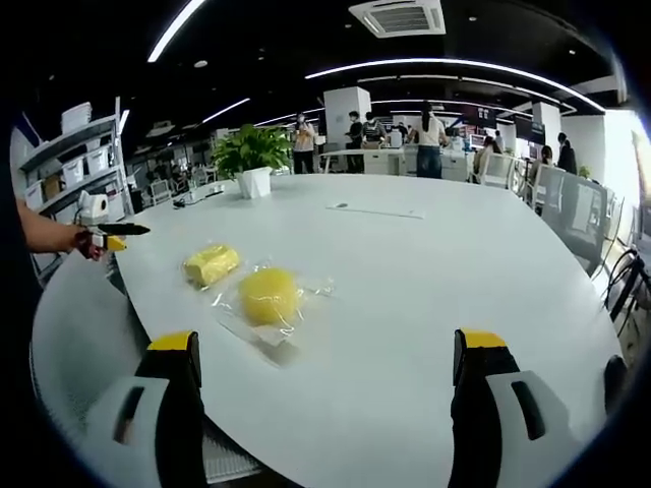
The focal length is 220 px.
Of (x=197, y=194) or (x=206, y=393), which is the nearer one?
(x=206, y=393)

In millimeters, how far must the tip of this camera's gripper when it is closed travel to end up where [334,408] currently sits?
92

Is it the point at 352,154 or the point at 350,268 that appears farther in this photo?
the point at 352,154

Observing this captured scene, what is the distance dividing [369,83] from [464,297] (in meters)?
5.616

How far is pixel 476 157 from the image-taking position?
218.2 centimetres

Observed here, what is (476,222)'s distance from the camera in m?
0.479

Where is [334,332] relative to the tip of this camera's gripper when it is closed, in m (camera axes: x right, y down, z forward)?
(-0.003, 0.051, 0.103)

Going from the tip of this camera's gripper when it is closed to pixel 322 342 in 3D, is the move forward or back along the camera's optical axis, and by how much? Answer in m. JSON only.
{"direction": "forward", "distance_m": 0.091}

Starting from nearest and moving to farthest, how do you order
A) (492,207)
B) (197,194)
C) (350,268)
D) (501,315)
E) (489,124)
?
(501,315) < (350,268) < (492,207) < (197,194) < (489,124)

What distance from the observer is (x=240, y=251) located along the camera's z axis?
1.456ft

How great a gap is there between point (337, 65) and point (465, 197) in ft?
12.642

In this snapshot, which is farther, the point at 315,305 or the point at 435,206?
the point at 435,206

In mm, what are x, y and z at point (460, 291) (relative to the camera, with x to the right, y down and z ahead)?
(192, 73, 262)

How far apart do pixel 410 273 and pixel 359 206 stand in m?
0.362

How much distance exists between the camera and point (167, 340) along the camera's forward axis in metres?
0.079

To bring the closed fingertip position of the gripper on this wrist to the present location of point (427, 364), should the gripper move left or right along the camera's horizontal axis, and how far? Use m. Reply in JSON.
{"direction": "right", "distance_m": 0.089}

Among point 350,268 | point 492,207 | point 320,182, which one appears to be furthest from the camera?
point 320,182

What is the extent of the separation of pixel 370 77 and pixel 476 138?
2.939 meters

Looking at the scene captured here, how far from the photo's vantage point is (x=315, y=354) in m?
0.204

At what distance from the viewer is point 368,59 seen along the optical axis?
8.892 ft

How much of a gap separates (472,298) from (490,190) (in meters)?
0.878

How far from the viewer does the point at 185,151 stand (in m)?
4.813

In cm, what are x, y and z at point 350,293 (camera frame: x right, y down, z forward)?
(3.2, 7.4, 29.4)

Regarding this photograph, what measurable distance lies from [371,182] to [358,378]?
926 millimetres

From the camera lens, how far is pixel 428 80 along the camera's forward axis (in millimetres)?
3577

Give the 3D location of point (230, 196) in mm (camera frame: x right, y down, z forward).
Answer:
(-512, -233, 1039)

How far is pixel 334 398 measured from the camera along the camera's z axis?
0.508 ft
